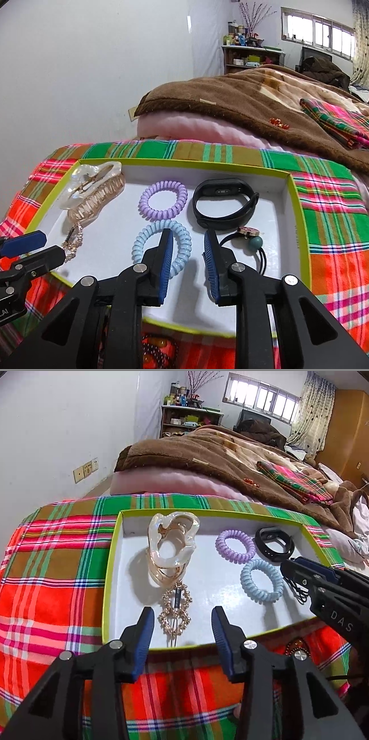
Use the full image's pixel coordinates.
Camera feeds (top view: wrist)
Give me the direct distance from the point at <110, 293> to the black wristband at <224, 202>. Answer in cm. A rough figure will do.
About 14 centimetres.
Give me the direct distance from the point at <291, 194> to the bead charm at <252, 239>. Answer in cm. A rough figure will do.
About 6 centimetres.
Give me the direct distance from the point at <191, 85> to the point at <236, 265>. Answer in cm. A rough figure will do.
About 47 centimetres.
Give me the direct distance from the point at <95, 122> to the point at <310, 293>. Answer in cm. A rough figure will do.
About 110 centimetres.
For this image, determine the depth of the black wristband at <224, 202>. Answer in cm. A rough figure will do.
About 18 centimetres.
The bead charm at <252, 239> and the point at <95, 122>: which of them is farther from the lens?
The point at <95, 122>.
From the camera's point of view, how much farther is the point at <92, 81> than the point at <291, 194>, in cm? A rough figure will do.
About 60 centimetres.
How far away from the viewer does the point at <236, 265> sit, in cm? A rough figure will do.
About 8 centimetres.
